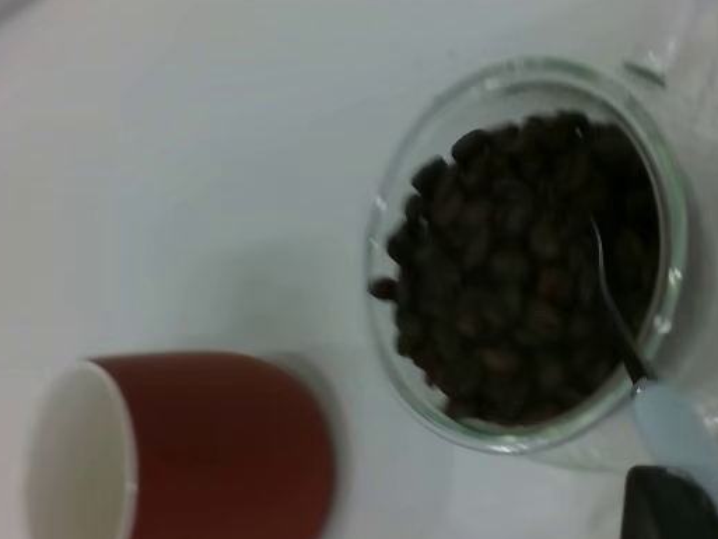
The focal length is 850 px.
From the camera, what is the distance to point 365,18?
345 millimetres

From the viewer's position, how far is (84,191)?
48.7cm

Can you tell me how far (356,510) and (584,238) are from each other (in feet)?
0.56

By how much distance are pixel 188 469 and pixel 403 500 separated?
77 mm

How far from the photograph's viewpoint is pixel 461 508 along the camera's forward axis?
283mm

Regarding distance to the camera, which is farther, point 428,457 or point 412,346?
point 428,457

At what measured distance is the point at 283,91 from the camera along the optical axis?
1.233 ft

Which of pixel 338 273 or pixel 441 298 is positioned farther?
pixel 338 273

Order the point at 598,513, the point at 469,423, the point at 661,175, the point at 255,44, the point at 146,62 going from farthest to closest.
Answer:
1. the point at 146,62
2. the point at 255,44
3. the point at 598,513
4. the point at 469,423
5. the point at 661,175

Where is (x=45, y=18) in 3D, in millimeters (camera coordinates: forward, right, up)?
(553, -197, 158)

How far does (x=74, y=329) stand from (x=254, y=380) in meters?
0.20

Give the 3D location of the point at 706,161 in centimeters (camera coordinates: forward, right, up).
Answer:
(23.8, 9.7, 3.0)

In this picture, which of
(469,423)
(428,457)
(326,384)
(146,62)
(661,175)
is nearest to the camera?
(661,175)

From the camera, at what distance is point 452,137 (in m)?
0.21

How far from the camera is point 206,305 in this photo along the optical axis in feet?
1.30

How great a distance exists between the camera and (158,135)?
441mm

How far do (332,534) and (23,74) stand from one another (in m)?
0.39

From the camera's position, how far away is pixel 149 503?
26.4cm

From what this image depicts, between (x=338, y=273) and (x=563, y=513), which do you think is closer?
(x=563, y=513)

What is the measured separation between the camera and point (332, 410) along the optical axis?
0.33m

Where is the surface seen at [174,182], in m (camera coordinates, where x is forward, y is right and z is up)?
(0.426, -0.091, 0.043)

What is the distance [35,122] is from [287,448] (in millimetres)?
334

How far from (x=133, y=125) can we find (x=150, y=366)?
20.4 centimetres
